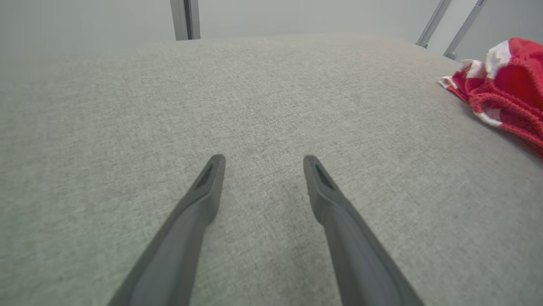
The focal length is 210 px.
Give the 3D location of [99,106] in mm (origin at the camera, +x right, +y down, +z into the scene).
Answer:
(-116, -28, 139)

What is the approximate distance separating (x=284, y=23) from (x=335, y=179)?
0.638 meters

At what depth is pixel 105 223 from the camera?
0.290 feet

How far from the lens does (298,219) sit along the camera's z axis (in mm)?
102

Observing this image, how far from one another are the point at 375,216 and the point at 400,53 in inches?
11.83

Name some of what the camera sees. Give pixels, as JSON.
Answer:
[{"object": "garment", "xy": [504, 89]}]

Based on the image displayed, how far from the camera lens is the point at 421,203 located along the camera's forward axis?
4.75 inches

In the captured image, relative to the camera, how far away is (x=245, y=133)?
13.7cm

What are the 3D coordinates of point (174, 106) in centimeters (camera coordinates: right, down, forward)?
(-6.8, -2.9, 14.7)

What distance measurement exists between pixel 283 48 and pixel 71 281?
10.25 inches

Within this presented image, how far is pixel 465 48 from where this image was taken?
0.872 metres

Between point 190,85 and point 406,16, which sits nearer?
point 190,85

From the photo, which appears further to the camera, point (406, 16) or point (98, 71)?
point (406, 16)

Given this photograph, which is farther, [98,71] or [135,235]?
[98,71]

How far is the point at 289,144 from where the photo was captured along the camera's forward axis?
136 millimetres

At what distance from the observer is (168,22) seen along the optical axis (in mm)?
487

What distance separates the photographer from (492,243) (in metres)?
0.112

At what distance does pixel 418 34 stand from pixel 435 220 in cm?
113.3
